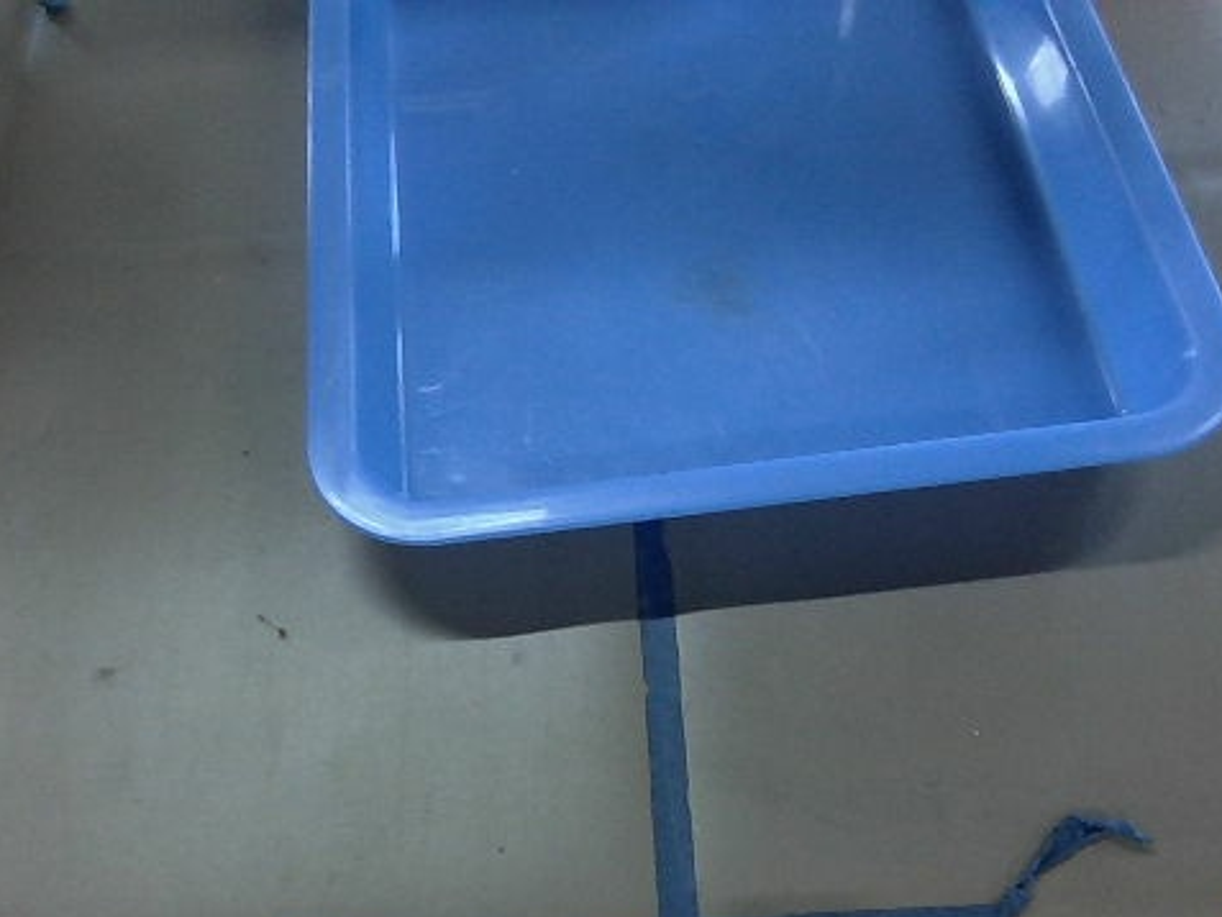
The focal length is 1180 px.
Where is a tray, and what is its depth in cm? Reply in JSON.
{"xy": [659, 257], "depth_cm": 39.9}
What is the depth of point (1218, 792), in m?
0.304
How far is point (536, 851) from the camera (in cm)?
31.3
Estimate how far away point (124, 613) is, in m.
0.357
